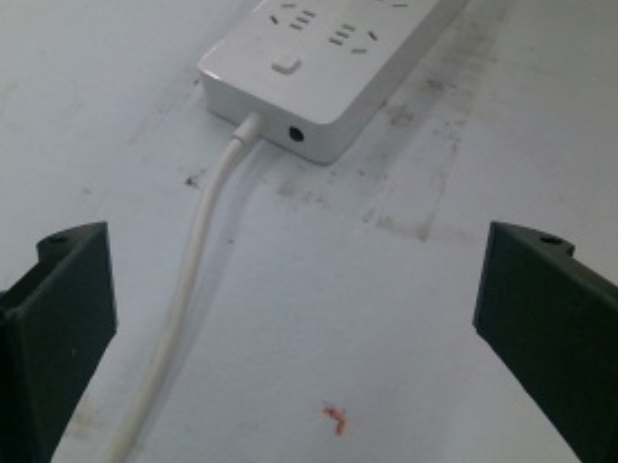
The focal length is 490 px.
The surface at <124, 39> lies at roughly 31.8 centimetres from the camera.
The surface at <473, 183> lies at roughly 24.4 centimetres from the camera.
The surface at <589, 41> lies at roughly 29.6 centimetres from the camera.
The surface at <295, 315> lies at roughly 20.7 centimetres from the camera.
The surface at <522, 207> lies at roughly 23.6 centimetres from the camera.
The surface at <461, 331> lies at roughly 20.3 centimetres from the camera.
